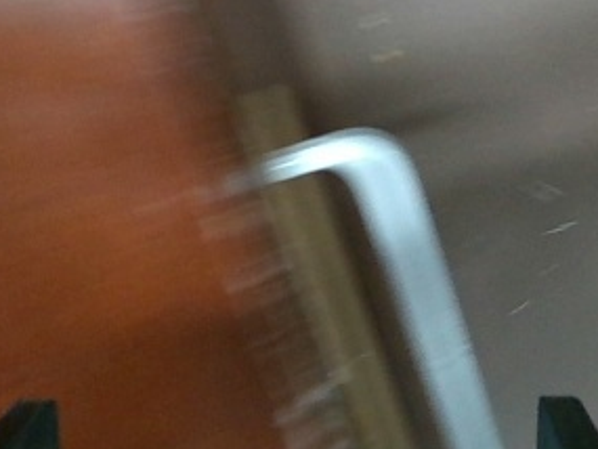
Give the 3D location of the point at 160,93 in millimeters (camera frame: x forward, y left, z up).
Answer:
(191, 32, 31)

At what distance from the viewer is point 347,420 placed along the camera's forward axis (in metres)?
0.233

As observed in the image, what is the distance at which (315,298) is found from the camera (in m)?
0.231

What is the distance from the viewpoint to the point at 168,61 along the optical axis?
0.627ft

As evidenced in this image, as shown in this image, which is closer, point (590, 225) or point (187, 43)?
point (187, 43)

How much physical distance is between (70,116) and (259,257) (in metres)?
0.058

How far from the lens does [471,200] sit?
40.9 centimetres

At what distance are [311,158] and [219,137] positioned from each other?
52 millimetres

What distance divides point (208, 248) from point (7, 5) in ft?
0.242

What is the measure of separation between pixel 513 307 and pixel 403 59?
143mm

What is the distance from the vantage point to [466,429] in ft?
0.905

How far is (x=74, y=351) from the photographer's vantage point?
216 millimetres

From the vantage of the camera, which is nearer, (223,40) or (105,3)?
(105,3)

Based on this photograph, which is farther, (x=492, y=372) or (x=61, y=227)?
(x=492, y=372)

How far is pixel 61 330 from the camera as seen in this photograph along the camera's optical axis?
21.4 centimetres

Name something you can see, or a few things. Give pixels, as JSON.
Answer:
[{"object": "white bar handle", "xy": [408, 263]}]

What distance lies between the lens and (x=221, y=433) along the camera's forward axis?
21.9 centimetres

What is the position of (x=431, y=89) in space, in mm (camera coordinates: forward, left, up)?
(391, -65, 66)
